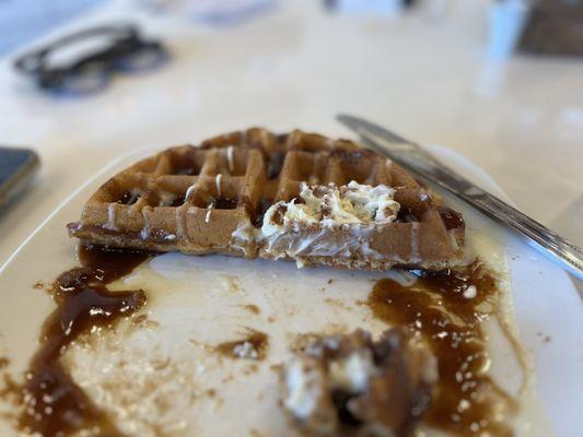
the whipped cream at [323, 219] overall length (inches):
3
the eyeglasses maximum length (inches):
5
length estimate for the waffle at [258, 184] (inches):
7
closer: the whipped cream at [323, 219] or the eyeglasses:
whipped cream
